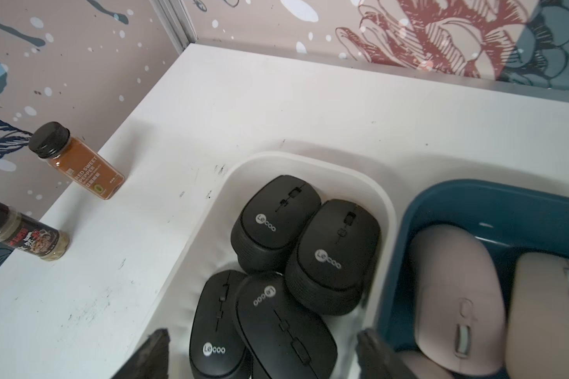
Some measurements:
Prompt: Imagine arms parked at each side of the frame. Which arm, right or left, would need to stretch more to reach the pink mouse at (461, 319)?
A) left B) right
Response: A)

Prompt: If the blue bin at (520, 220) were shoved to the left across the picture, would it head toward the edge or the middle?
A) the edge B) the middle
Response: B)

Prompt: Shove the pink mouse at (461, 319) away from the black mouse at (331, 261): does it go left or right in this picture?
A) right B) left
Response: A)

